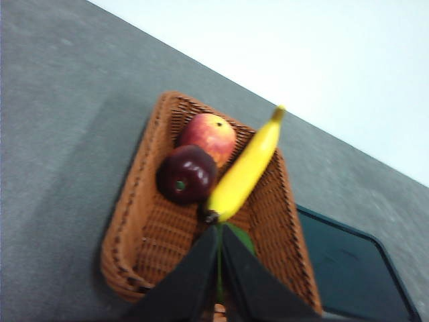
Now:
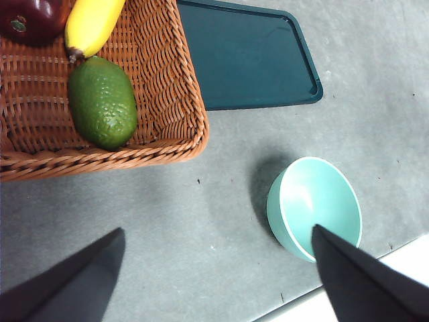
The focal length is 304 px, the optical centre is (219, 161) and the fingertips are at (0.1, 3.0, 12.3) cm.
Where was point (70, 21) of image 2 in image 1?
[215, 191]
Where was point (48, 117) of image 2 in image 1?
[170, 264]
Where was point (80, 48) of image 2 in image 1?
[218, 212]
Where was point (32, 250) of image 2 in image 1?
out of view
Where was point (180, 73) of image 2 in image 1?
[295, 255]
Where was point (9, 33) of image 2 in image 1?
[167, 189]
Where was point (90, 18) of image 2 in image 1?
[230, 193]
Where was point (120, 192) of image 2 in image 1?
out of view
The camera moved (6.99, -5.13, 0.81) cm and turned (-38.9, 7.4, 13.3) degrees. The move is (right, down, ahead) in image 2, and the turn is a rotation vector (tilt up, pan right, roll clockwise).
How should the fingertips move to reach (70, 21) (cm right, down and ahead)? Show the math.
In image 1: (215, 191)
Lens distortion: small
Corrected for the turn = (215, 191) rotated by (38.9, -7.4, -13.3) degrees = (150, -32)
Parallax in x = 150 - 70 = 80 px
Pixels from centre = 150 - 219 = -69 px
Depth = (focal length × move right - pixels from centre × move ahead) / parallax = (304 × 6.99 - (-69) × 0.81) / 80 = (2124.96 - (-55.89)) / 80 = 2180.85 / 80 = 27.3 cm
Right of the camera = (x - centre x) × depth / focal length = (70 - 219) × 27.3 / 304 = -13.4 cm
Down from the camera = (y - centre y) × depth / focal length = (21 - 161) × 27.3 / 304 = -12.6 cm
From the fingertips = (right, down, depth) - fingertips = (-13.4, -12.6, 27.3) - (0.1, 3.0, 12.3) = (-13.5, -15.6, 15.0) cm
If I closed now, would that point be between the fingertips? no
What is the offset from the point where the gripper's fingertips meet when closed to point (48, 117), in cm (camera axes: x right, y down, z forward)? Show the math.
In image 1: (170, 264)
Lens distortion: small
Corrected for the turn = (170, 264) rotated by (38.9, -7.4, -13.3) degrees = (129, 65)
Parallax in x = 129 - 48 = 81 px
Pixels from centre = 129 - 219 = -90 px
Depth = (focal length × move right - pixels from centre × move ahead) / parallax = (304 × 6.99 - (-90) × 0.81) / 81 = (2124.96 - (-72.9)) / 81 = 2197.86 / 81 = 27.1 cm
Right of the camera = (x - centre x) × depth / focal length = (48 - 219) × 27.1 / 304 = -15.2 cm
Down from the camera = (y - centre y) × depth / focal length = (117 - 161) × 27.1 / 304 = -3.9 cm
From the fingertips = (right, down, depth) - fingertips = (-15.2, -3.9, 27.1) - (0.1, 3.0, 12.3) = (-15.3, -6.9, 14.8) cm
If I closed now, would that point be between the fingertips? no
